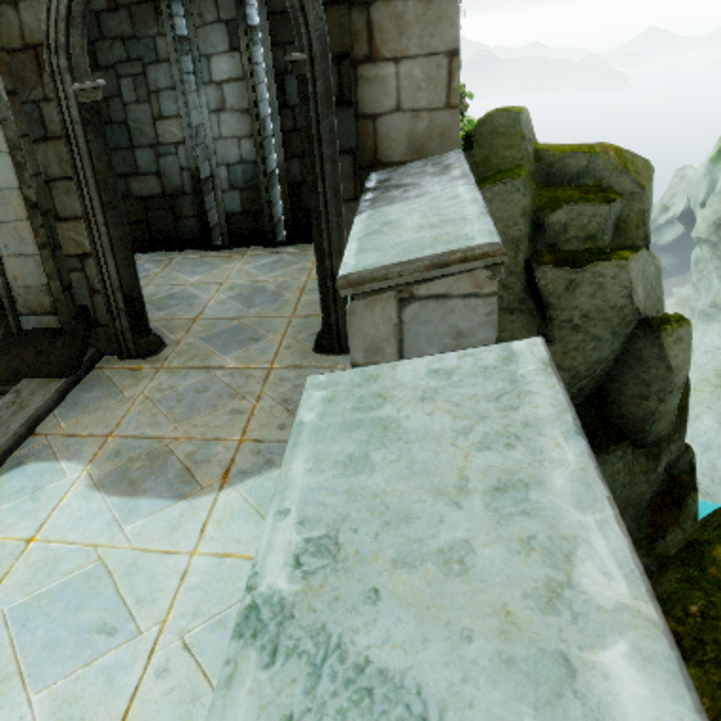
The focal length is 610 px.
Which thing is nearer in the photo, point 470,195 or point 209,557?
point 470,195

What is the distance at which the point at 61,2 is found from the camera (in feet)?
13.6

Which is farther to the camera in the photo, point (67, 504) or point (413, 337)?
point (67, 504)

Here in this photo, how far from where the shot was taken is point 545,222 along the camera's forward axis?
279 inches

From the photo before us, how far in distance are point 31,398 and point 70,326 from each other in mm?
797

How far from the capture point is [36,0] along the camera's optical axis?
4163mm

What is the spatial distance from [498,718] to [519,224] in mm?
6765

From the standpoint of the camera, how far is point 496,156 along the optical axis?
723 centimetres

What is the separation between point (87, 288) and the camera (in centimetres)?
537

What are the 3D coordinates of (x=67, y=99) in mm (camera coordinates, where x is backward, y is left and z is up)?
(-4487, 2413, 2150)

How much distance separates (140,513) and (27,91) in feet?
11.7

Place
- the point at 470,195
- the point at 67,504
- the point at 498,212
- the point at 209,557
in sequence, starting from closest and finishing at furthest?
the point at 470,195 < the point at 209,557 < the point at 67,504 < the point at 498,212

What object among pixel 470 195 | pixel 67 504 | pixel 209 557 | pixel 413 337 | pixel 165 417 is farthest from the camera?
pixel 165 417

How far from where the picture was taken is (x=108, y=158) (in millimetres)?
4841

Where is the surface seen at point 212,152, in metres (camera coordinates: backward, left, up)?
(-7.84, 2.03, 2.87)

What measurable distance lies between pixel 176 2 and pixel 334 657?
833 cm

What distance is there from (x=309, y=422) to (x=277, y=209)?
24.3 ft

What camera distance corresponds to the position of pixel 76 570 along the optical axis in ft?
11.1

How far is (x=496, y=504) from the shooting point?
4.00 feet

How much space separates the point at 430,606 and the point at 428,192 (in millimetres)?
2728

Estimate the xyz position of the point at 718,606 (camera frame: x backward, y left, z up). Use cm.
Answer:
(-492, -245, -168)

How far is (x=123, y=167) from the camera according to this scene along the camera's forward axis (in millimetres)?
8035

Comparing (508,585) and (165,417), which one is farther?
(165,417)
